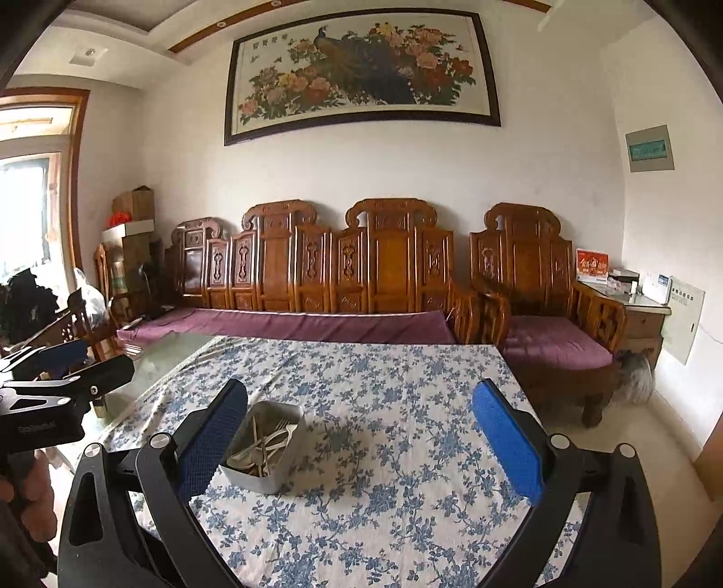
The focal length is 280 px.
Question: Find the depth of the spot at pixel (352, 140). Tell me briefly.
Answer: Looks like 1.47 metres.

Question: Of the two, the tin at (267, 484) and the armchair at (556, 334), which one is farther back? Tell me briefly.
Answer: It would be the armchair.

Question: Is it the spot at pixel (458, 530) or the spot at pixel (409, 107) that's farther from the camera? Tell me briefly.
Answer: The spot at pixel (409, 107).

